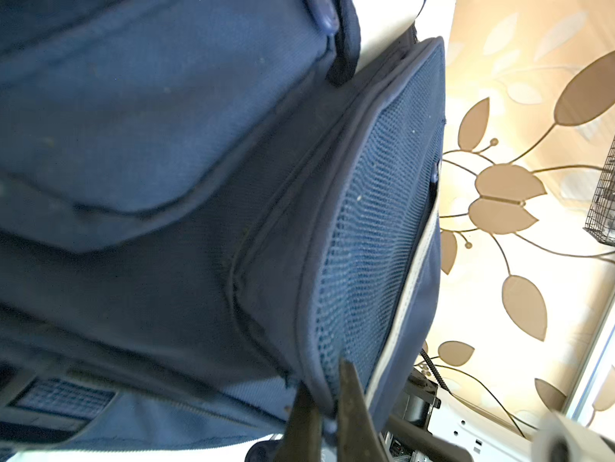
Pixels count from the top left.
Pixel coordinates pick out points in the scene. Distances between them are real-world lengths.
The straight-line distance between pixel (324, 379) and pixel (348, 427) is 0.018 m.
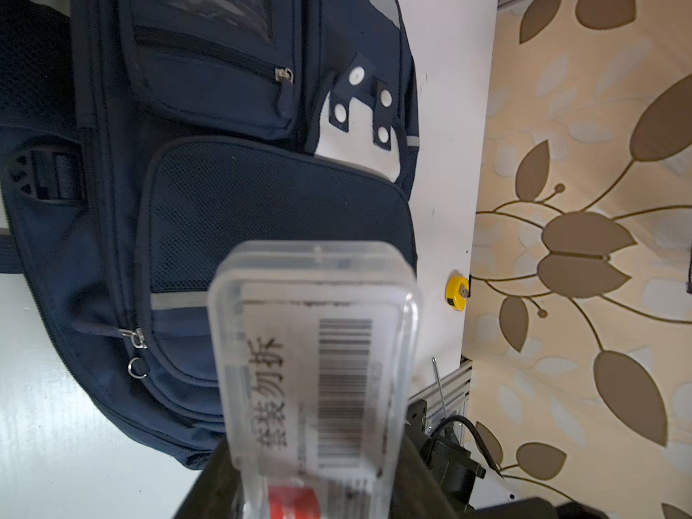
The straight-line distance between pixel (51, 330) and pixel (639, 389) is 0.821 m.
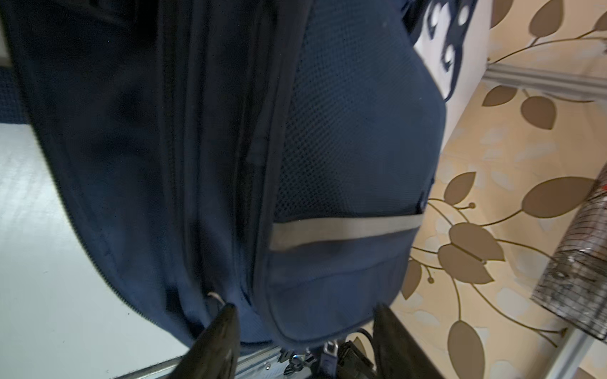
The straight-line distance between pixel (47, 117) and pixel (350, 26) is 0.126 m.
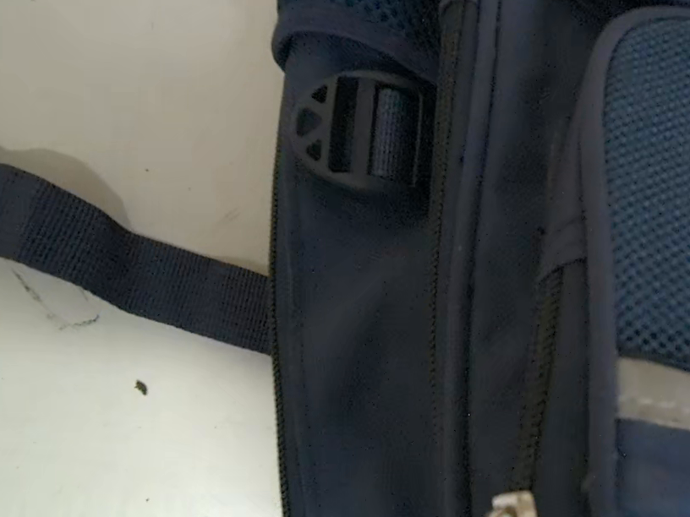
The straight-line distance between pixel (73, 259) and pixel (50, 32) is 0.068 m.
